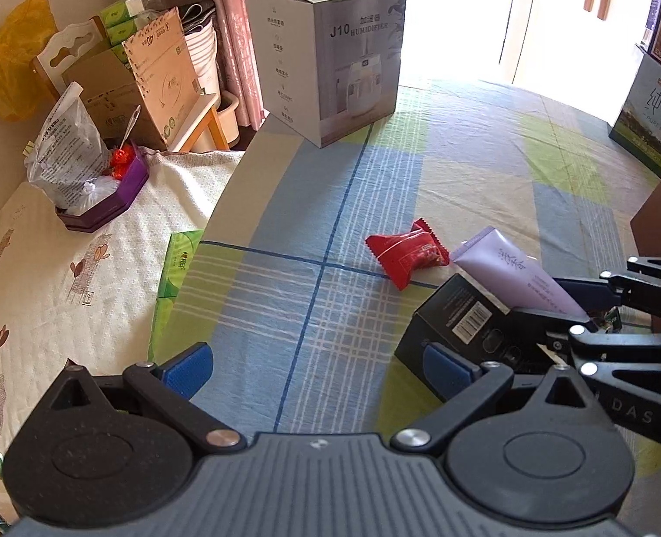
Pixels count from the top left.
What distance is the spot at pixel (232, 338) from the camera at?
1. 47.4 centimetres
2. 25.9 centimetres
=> 2
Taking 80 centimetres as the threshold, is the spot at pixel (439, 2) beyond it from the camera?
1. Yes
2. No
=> 1
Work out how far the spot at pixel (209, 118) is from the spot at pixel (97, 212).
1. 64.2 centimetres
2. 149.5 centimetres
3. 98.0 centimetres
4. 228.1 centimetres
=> 1
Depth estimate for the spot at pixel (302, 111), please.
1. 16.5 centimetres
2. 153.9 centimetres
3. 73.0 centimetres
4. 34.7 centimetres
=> 4
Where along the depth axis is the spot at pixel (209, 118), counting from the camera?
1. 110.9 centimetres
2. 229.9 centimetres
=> 1
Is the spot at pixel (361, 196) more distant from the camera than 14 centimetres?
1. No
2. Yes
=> 2
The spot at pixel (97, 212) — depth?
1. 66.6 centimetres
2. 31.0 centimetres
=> 1
